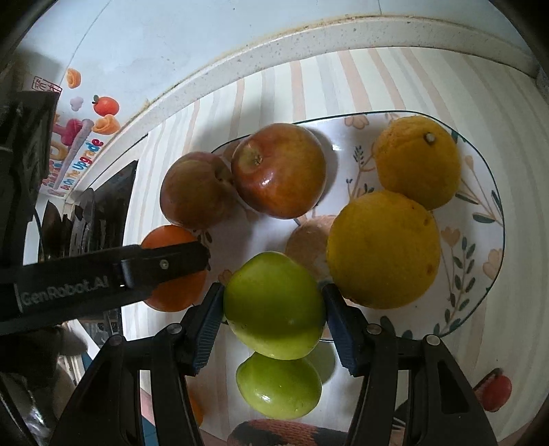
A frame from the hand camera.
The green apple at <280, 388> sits 4.1 inches from the camera.
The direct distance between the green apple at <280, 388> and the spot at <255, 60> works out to 13.3 inches.
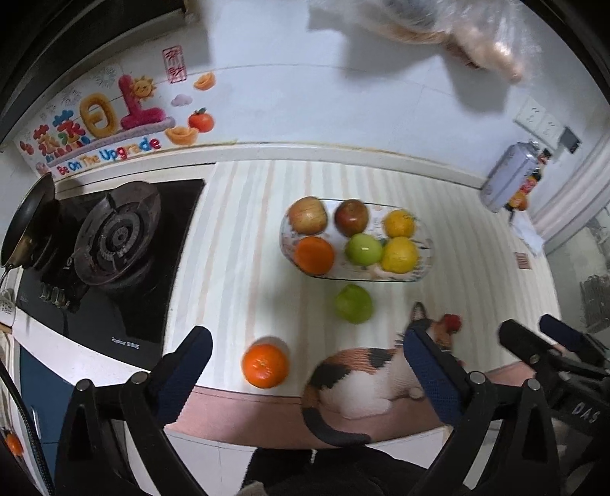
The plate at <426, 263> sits 15.1 inches from the camera.
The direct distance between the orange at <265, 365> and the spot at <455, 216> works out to 20.4 inches.
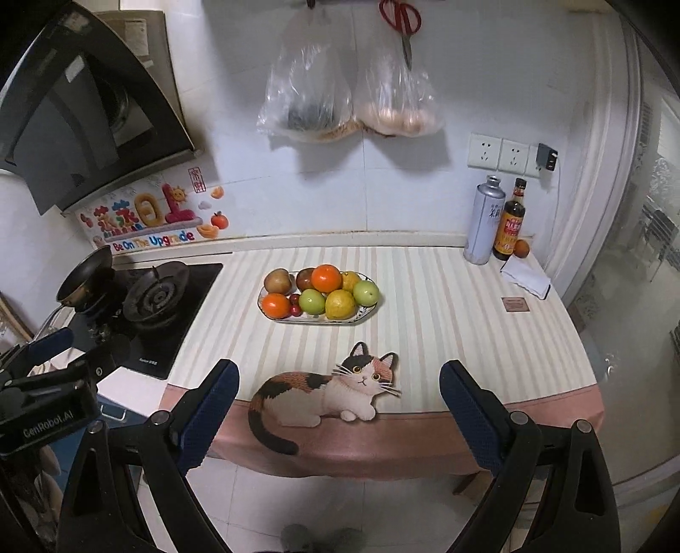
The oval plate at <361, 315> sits 22.3 inches from the camera.
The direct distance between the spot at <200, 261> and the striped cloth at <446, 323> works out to 30.2 inches.
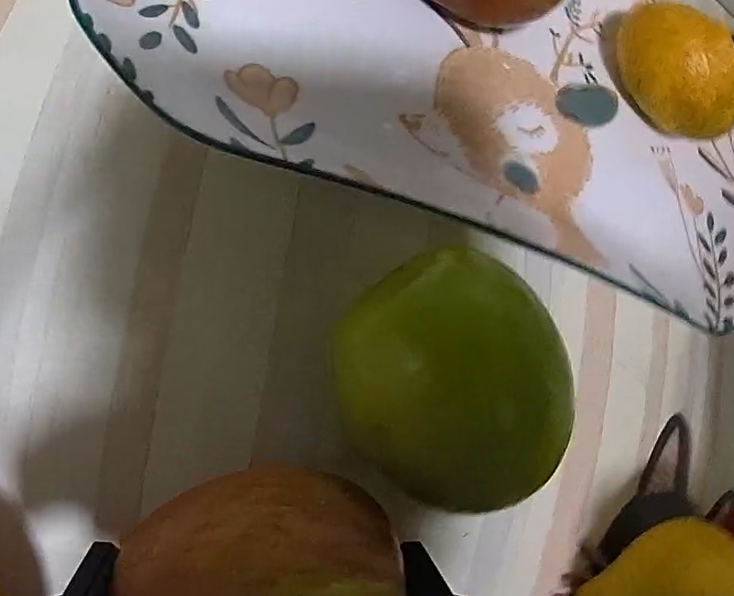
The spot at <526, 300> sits 4.2 inches from the camera.
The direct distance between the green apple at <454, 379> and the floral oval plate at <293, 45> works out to 4.4 inches.
